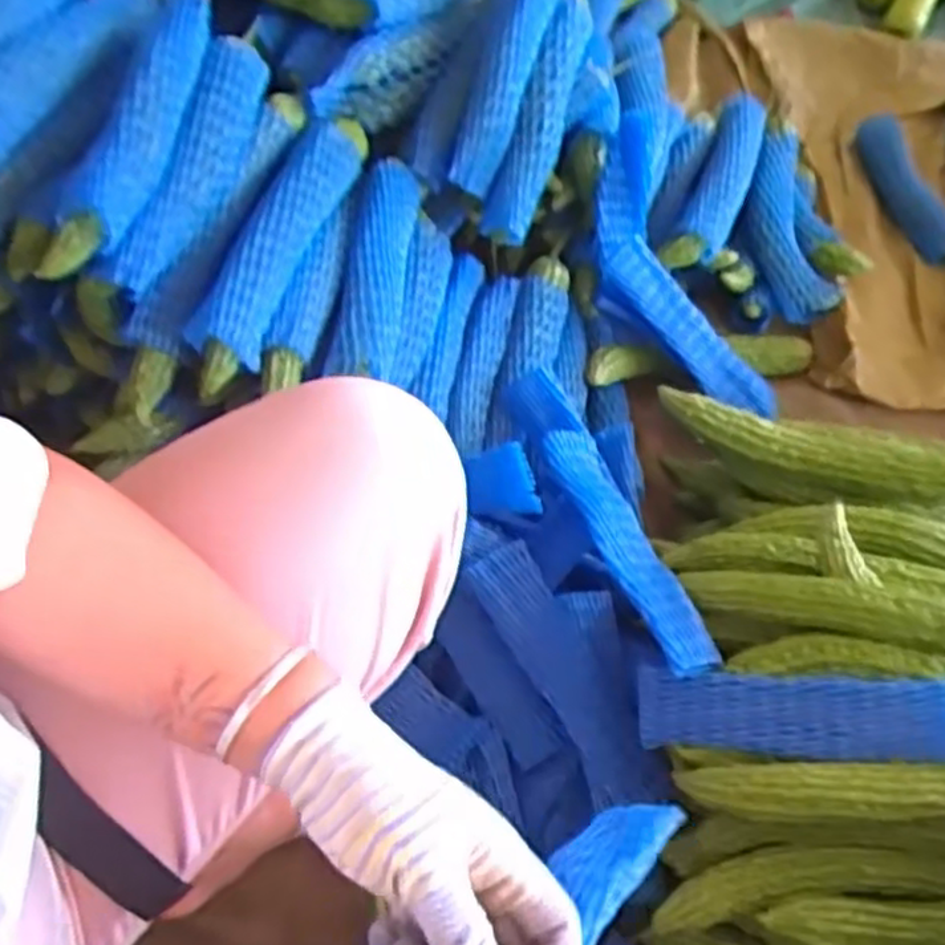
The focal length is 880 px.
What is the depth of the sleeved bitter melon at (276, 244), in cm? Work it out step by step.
Endpoints: (347, 120), (199, 397)
Real size ≈ 26.3 cm
Size in the image = sqrt((347 - 199)^2 + (397 - 120)^2) = 314 px
Distance from the camera = focal length * real size / size in the image = 880 * 26.3 / 314 = 73.7 cm
